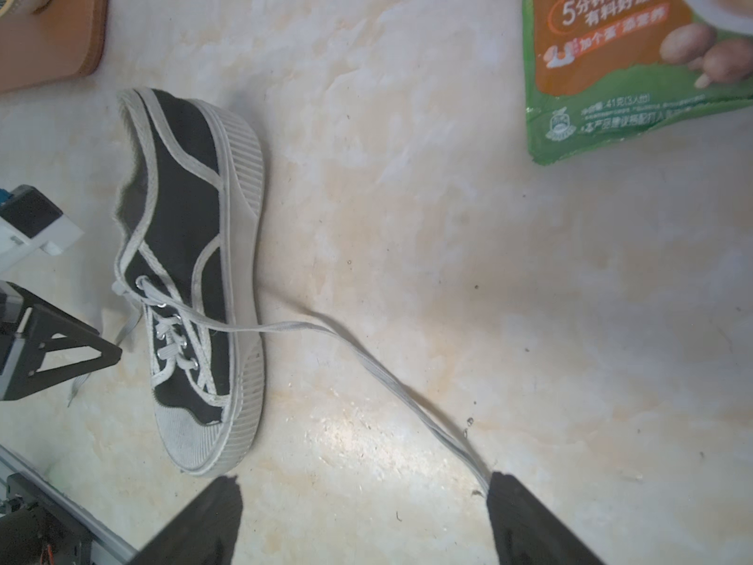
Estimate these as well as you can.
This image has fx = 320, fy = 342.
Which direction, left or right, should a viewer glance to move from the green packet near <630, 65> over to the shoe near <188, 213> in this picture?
left

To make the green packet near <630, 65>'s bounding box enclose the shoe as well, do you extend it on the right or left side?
left

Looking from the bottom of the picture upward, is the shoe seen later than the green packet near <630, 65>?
no

